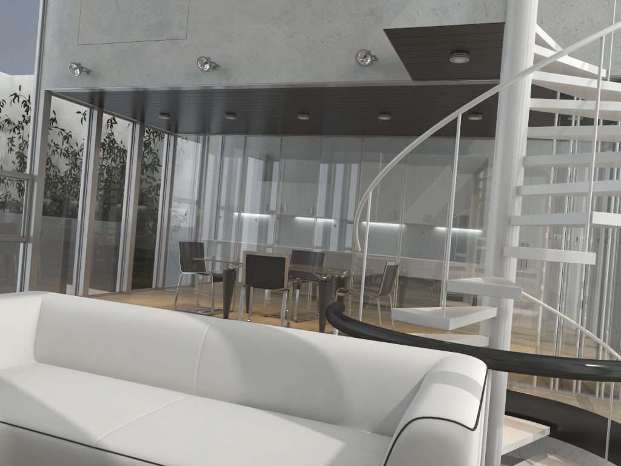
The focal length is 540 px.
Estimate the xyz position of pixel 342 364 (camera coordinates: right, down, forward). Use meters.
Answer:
(0.14, 0.57, 2.34)

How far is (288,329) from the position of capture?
2570 millimetres

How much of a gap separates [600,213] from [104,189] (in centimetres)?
693

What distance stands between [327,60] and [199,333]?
3606 millimetres

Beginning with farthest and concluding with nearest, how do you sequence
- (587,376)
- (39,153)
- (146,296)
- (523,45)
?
(146,296), (39,153), (523,45), (587,376)

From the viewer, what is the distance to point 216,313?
726 centimetres

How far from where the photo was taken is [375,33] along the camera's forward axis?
5206 mm

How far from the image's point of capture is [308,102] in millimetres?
6248

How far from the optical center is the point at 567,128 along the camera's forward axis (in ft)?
11.3

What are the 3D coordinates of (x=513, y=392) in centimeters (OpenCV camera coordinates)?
(171, 134, 453)

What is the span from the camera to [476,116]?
6156mm

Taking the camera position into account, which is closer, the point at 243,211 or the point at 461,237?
the point at 461,237

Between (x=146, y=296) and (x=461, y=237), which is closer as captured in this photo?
(x=461, y=237)

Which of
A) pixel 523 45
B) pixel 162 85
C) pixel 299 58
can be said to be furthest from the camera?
pixel 162 85

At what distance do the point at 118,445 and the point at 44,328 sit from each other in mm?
1259

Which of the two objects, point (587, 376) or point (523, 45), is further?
point (523, 45)

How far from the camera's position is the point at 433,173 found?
25.2ft

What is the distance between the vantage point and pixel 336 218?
322 inches

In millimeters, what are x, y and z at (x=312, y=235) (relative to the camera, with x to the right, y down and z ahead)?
(33, 33, 8336)

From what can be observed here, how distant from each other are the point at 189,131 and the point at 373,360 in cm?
736

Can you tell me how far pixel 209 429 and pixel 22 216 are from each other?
560 cm

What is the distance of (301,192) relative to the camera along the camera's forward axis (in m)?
8.40

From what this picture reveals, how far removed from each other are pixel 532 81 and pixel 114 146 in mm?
6246
